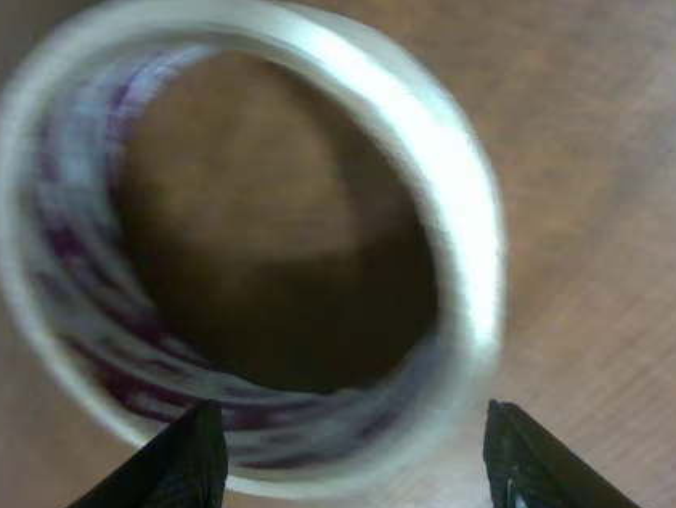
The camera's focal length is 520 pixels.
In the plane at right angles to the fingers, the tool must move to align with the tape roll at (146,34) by 30 millimeters left and 66 millimeters up.
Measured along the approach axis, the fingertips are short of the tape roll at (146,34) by 6 millimeters.
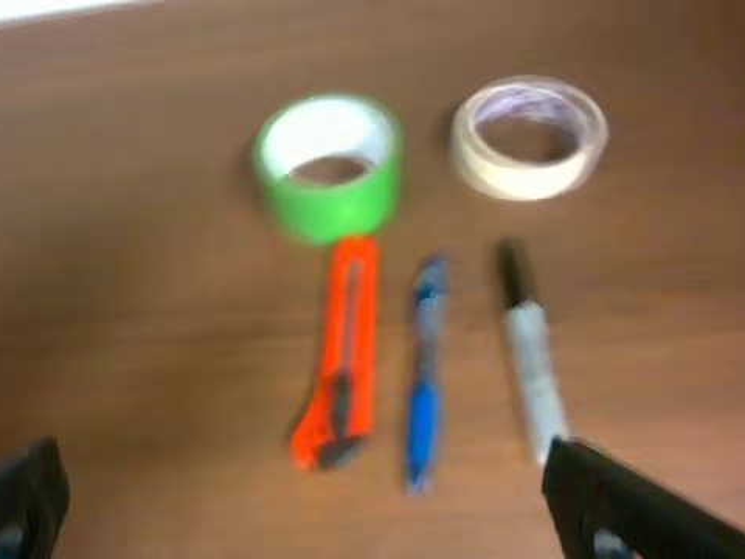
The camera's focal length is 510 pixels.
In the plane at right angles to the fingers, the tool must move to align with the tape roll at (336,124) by 17 millimeters right and 22 millimeters up.
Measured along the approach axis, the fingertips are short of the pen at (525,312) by 190 millimeters.
